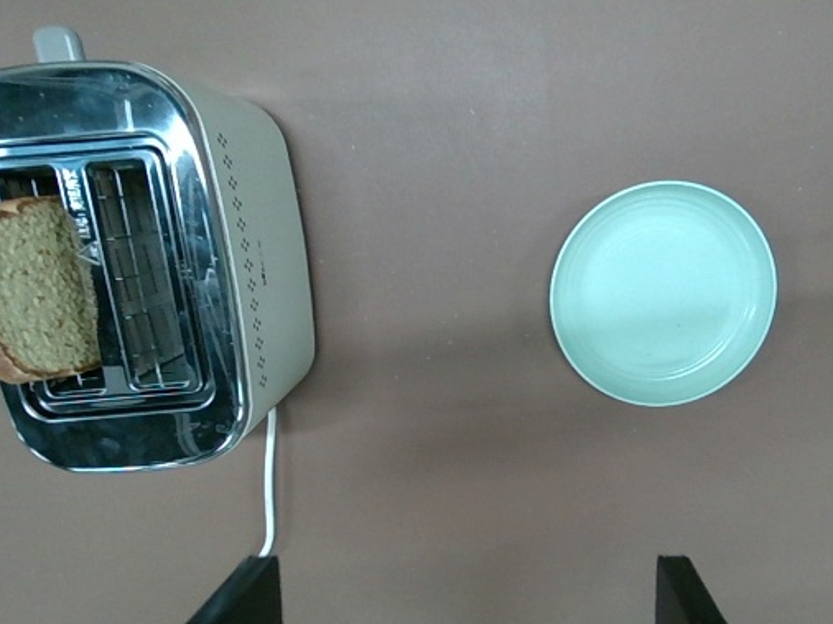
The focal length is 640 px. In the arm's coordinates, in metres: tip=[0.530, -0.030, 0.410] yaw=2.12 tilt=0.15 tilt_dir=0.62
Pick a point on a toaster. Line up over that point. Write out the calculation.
Toaster: at (170, 176)
Where the gripper would land: (493, 285)
Offset right in the image: about -0.182 m
Offset up in the image: about 0.101 m
Image right, in the arm's axes = (cos(yaw), sin(yaw)) = (cos(2.12), sin(2.12)) = (-0.522, 0.853)
Image up, in the arm's axes = (-sin(yaw), cos(yaw)) = (-0.853, -0.522)
Move = offset right * image right + offset up * image up = -0.182 * (-0.522, 0.853) + 0.101 * (-0.853, -0.522) = (0.009, -0.208) m
Goal = tip + move = (0.530, -0.030) + (0.009, -0.208) = (0.539, -0.238) m
Distance to move = sqrt(0.009^2 + (-0.208)^2) = 0.208 m
Lined up before moving (within 0.02 m)? 0.208 >= 0.02, so no
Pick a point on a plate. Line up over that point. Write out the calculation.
Plate: at (664, 272)
Where the gripper would land: (493, 285)
Offset right in the image: about 0.152 m
Offset up in the image: about 0.009 m
Image right, in the arm's axes = (cos(yaw), sin(yaw)) = (cos(2.12), sin(2.12)) = (-0.522, 0.853)
Image up, in the arm's axes = (-sin(yaw), cos(yaw)) = (-0.853, -0.522)
Move = offset right * image right + offset up * image up = 0.152 * (-0.522, 0.853) + 0.009 * (-0.853, -0.522) = (-0.087, 0.125) m
Goal = tip + move = (0.530, -0.030) + (-0.087, 0.125) = (0.443, 0.095) m
Distance to move = sqrt((-0.087)^2 + 0.125^2) = 0.152 m
Lined up before moving (within 0.02 m)? 0.152 >= 0.02, so no
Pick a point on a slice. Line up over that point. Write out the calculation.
Slice: at (38, 328)
Where the gripper would land: (493, 285)
Offset right in the image: about -0.261 m
Offset up in the image: about 0.018 m (measured parallel to the ground, though from here the point appears below the landing spot)
Image right, in the arm's axes = (cos(yaw), sin(yaw)) = (cos(2.12), sin(2.12)) = (-0.522, 0.853)
Image up, in the arm's axes = (-sin(yaw), cos(yaw)) = (-0.853, -0.522)
Move = offset right * image right + offset up * image up = -0.261 * (-0.522, 0.853) + 0.018 * (-0.853, -0.522) = (0.121, -0.232) m
Goal = tip + move = (0.530, -0.030) + (0.121, -0.232) = (0.651, -0.262) m
Distance to move = sqrt(0.121^2 + (-0.232)^2) = 0.262 m
Lined up before moving (within 0.02 m)? 0.262 >= 0.02, so no
